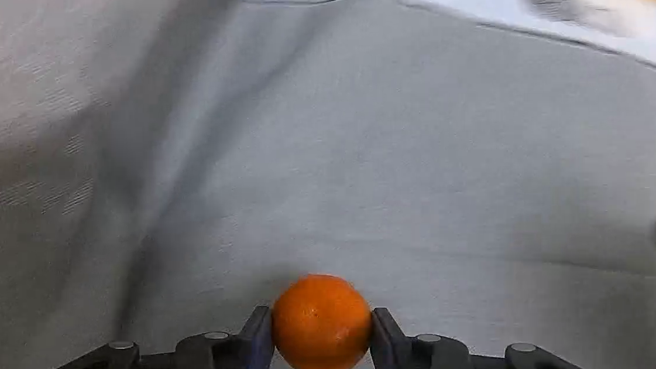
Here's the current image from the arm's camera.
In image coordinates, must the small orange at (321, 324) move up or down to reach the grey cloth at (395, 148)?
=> Up
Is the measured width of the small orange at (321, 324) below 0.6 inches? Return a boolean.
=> False
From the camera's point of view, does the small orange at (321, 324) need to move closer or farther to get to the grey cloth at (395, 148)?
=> Farther
